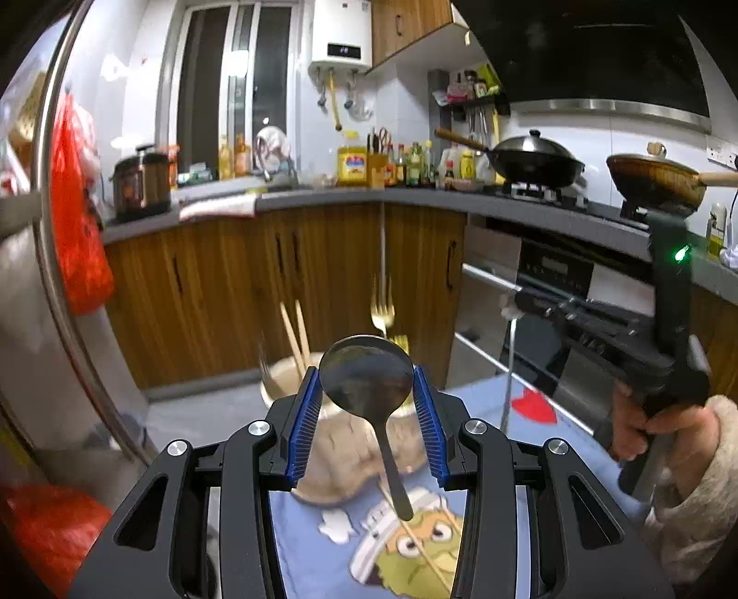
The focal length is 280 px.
Can you tell how far the spot at (289,416) is from the camera? Answer in metres. Format: JSON
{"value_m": 0.084}
Checking: how far is the spot at (327,226) from my camera right now? Answer in metres. Format: JSON
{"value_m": 1.069}
How far is the spot at (358,387) from me, looking through this camera? Answer in metres. Format: JSON
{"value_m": 0.119}
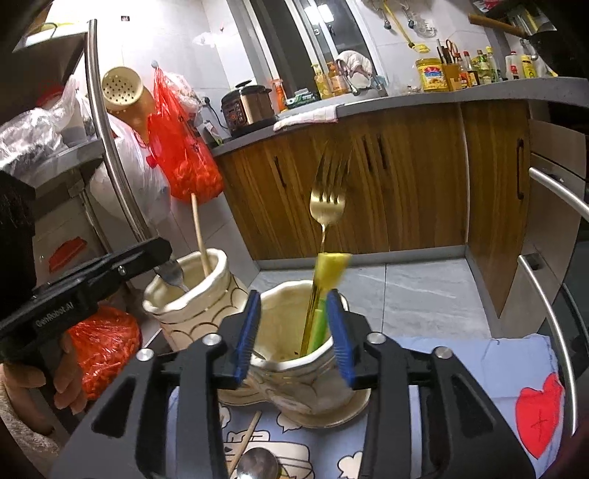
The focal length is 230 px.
Can you tell how far the spot at (324,290) is from the camera? Answer in metres. Format: JSON
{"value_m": 0.151}
Checking: how far is the spot at (384,283) from my camera right now? Answer in metres. Format: JSON
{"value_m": 1.004}
How far is the spot at (266,375) from me, looking through this camera? Answer in metres. Format: JSON
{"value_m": 0.121}
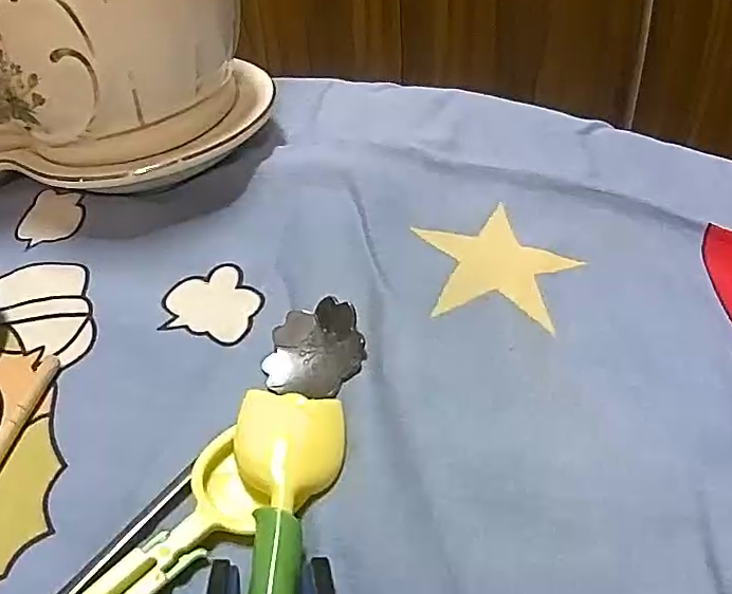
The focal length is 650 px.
Can you tell how far the spot at (625,578) is from the camera? Answer in metres. Format: JSON
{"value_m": 0.120}
Checking: how far is the spot at (590,266) from my camera right now? Answer in metres. Format: JSON
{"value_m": 0.191}
How far is the spot at (117,468) from me, looking through this camera? Answer in metres. Format: JSON
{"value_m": 0.142}
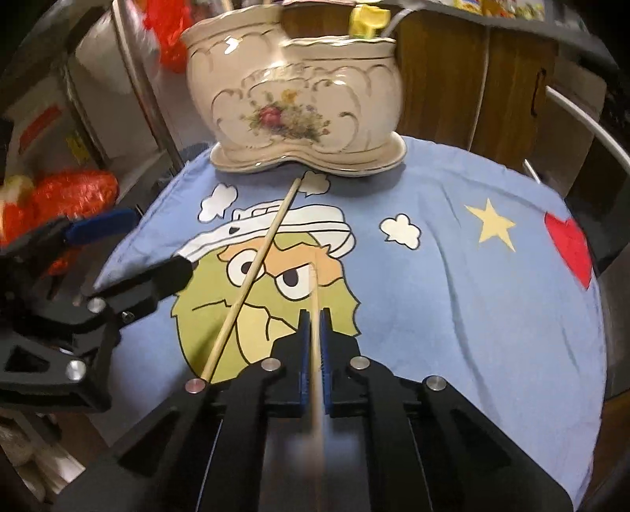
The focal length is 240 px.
Can you tell how far the spot at (468,285) is from the camera? Answer in metres. Format: JSON
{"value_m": 0.128}
Checking: how far is the spot at (282,140) from my camera right now? Answer in metres. Format: JSON
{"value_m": 0.181}
How far is the spot at (185,322) from me, looking through this camera? Answer in metres. Format: JSON
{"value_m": 0.137}
